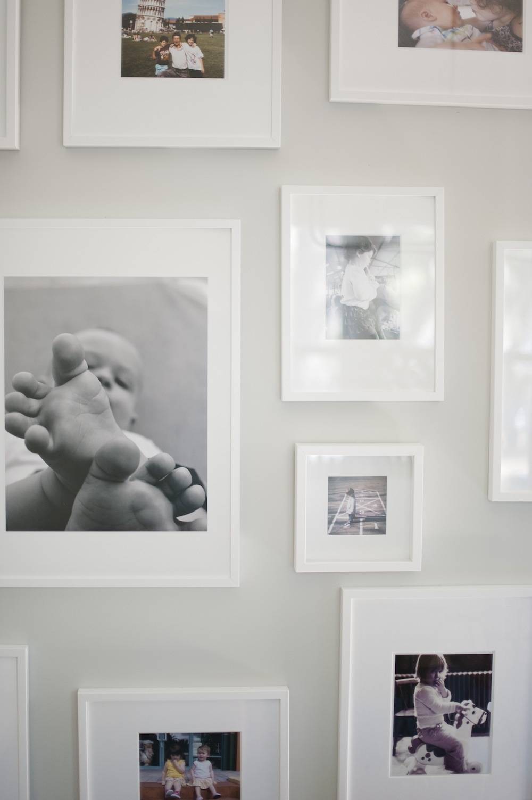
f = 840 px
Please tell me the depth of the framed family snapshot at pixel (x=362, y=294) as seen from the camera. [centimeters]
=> 167.3 cm.
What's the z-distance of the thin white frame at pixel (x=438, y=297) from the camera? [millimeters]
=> 1687 mm.
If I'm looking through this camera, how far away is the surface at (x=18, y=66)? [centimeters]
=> 164.7 cm.
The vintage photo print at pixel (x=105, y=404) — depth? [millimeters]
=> 1656 mm.
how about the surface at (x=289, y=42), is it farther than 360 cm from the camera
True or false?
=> False.
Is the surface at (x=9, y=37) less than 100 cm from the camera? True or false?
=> False.
